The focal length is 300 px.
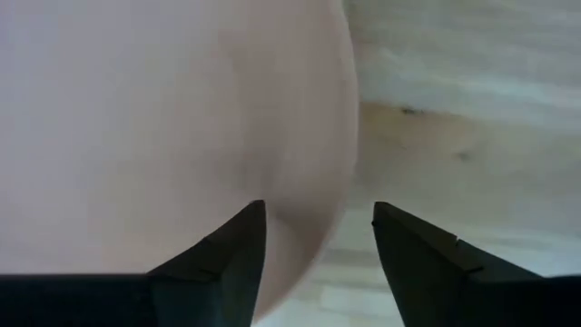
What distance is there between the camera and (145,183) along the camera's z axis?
0.123 metres

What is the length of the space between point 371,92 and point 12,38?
0.420 feet

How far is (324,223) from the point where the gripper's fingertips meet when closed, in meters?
0.015

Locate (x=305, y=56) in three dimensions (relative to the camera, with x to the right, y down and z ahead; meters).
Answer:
(0.004, -0.038, 0.101)

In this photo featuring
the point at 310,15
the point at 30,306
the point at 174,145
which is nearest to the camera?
the point at 30,306

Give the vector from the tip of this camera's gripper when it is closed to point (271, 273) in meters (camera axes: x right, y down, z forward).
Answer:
(-0.020, 0.028, 0.017)

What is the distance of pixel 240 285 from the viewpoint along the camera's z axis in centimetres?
7.1

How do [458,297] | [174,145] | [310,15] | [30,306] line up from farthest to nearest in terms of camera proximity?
[174,145]
[310,15]
[458,297]
[30,306]

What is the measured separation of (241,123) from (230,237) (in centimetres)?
5.2

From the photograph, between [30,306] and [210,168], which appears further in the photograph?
[210,168]

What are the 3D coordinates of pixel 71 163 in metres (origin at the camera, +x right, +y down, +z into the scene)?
(-0.090, -0.001, 0.118)

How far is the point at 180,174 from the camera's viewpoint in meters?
0.121

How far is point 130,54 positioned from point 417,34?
0.100 m

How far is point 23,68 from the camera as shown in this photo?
105 mm

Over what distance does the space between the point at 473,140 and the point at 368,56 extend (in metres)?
0.053

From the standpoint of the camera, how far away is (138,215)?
127mm

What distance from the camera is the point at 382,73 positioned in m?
0.104

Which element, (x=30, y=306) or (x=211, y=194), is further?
(x=211, y=194)

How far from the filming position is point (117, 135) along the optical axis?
4.55 inches

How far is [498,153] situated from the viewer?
0.114 m

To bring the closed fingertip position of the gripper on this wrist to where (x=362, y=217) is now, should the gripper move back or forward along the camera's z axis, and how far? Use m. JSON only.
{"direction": "forward", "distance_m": 0.024}

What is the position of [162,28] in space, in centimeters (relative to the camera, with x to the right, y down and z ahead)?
(-4.6, -4.7, 10.1)

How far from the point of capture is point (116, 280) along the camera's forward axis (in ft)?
0.115

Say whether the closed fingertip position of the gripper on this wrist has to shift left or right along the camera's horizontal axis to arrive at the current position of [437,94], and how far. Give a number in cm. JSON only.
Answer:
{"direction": "right", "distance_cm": 4.1}

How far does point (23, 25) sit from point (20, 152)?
0.154 ft

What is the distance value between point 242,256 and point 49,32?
105 millimetres

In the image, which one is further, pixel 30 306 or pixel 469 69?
pixel 469 69
